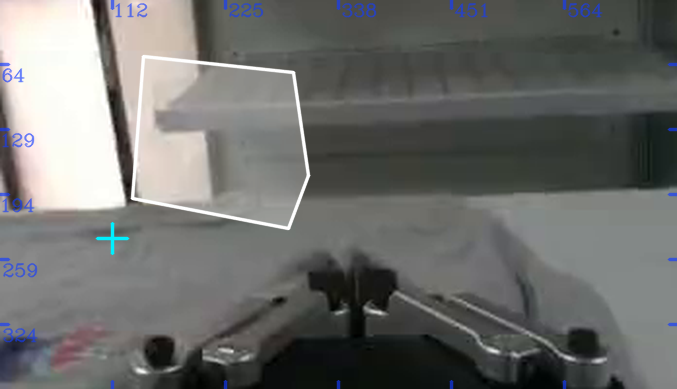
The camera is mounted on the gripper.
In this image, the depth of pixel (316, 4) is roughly 1.31 meters.
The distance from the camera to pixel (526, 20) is 1.29 meters.
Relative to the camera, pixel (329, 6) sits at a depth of 1.31 meters.
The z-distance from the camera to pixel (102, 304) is 0.38 meters.
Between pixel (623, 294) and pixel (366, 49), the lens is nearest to pixel (623, 294).
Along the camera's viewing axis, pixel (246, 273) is 0.40 meters out.
